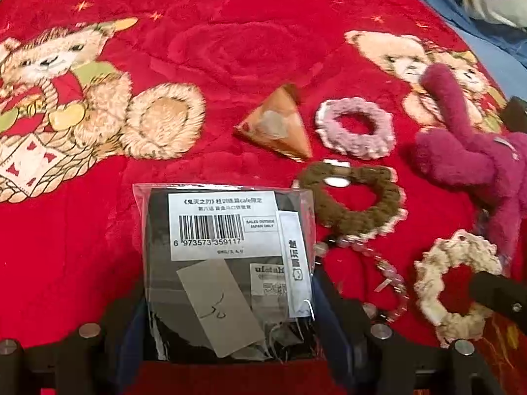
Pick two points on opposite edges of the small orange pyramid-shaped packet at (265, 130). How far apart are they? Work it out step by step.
Physical size ~ 4.7 cm
Edges: (242, 137), (302, 121)
Apparent size = sqrt((302 - 242)**2 + (137 - 121)**2) = 62 px
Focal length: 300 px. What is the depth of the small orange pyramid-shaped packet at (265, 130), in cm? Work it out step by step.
Distance = focal length * physical size / apparent size = 300 * 4.7 / 62 = 22.7 cm
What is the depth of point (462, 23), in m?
0.56
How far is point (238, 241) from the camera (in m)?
0.10
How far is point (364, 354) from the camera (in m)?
0.07
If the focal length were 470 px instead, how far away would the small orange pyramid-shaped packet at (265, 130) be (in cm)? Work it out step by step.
Distance = focal length * physical size / apparent size = 470 * 4.7 / 62 = 35.6 cm
